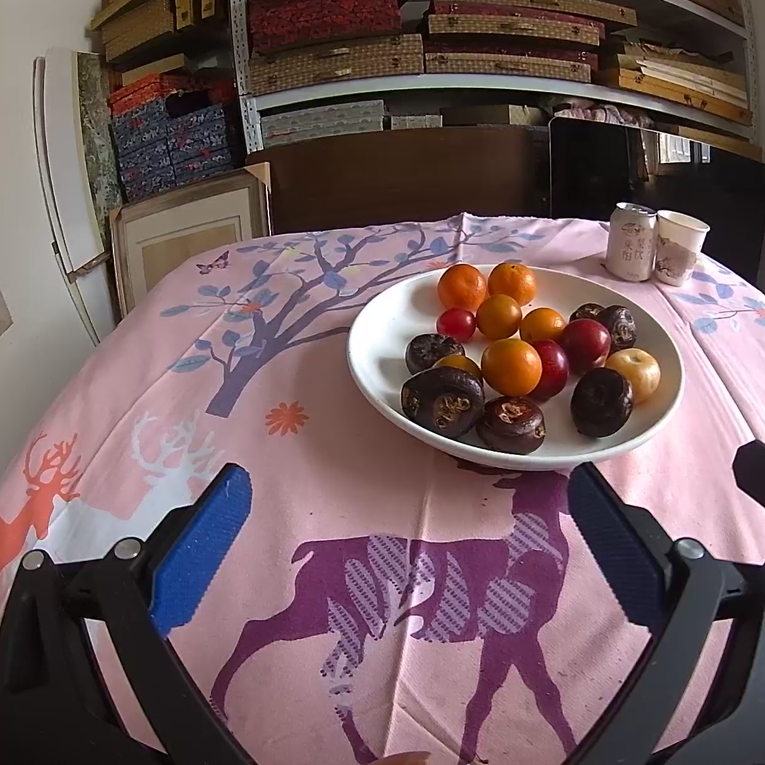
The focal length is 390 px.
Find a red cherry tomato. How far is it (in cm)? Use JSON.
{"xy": [455, 323], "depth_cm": 31.1}
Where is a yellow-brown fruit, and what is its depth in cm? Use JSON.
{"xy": [632, 375], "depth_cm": 22.3}
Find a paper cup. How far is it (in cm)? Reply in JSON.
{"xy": [681, 247], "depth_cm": 37.1}
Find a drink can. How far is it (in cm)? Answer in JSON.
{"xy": [630, 241], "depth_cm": 39.3}
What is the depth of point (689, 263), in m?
0.377
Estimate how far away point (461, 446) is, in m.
0.190
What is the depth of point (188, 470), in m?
0.225
